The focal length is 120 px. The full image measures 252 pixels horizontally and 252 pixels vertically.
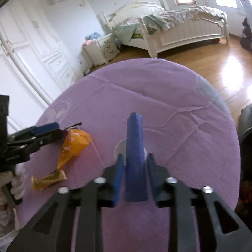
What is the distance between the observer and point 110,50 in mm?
2342

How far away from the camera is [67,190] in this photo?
67 mm

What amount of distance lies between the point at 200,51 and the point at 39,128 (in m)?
2.101

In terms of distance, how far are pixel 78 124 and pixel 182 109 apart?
0.204m

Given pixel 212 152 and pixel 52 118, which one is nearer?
pixel 212 152

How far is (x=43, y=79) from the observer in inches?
30.96

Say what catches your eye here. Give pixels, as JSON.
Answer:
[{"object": "dark round bin", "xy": [246, 147]}]

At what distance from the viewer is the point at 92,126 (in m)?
0.224

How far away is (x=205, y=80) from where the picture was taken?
177 millimetres

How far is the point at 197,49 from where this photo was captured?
139.0 cm

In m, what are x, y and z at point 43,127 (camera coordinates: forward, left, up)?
(0.208, 0.174, -0.002)

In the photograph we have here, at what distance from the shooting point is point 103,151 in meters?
0.175

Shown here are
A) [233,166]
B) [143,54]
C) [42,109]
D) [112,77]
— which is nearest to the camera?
[233,166]

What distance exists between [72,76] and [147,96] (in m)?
1.755

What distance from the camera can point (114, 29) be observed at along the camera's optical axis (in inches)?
93.91

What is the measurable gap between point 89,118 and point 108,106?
0.162 ft

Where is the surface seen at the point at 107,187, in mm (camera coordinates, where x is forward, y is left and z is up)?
(76, 14, -43)

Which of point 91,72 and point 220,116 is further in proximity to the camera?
point 91,72
